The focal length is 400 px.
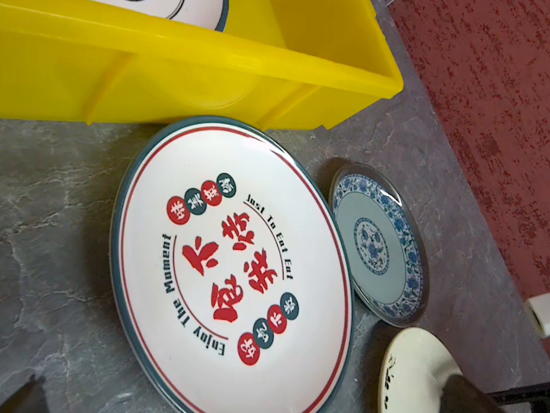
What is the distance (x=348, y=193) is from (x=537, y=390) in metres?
0.21

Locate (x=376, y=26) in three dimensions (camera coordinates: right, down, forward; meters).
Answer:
(0.092, -0.155, 0.364)

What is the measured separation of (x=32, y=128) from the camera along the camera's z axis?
219mm

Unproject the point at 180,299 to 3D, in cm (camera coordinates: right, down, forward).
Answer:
(-5.8, 5.2, 24.4)

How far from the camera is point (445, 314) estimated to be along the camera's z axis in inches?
18.67

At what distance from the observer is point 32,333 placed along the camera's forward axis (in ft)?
0.62

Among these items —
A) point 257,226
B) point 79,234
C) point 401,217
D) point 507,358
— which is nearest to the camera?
point 79,234

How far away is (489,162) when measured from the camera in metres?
0.72

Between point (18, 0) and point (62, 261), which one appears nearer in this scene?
point (18, 0)

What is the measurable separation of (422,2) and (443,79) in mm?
148

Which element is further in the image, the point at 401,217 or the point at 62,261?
the point at 401,217

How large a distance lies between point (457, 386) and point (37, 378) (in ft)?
0.59

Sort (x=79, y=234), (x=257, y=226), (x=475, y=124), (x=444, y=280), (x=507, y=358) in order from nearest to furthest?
(x=79, y=234)
(x=257, y=226)
(x=444, y=280)
(x=507, y=358)
(x=475, y=124)

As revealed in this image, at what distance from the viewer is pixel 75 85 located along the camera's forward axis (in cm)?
19.5

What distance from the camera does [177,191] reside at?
0.27 m

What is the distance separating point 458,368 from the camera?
43.1 cm

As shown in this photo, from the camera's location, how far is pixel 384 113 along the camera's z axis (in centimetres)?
55.3

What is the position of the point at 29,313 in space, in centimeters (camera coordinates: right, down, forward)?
(-12.0, 4.8, 19.1)

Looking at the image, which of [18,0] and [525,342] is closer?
[18,0]

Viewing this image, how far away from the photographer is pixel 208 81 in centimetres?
23.8

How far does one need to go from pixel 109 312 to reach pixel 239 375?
8.8 cm

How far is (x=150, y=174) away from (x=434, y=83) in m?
0.67

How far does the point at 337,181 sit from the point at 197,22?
0.19 m
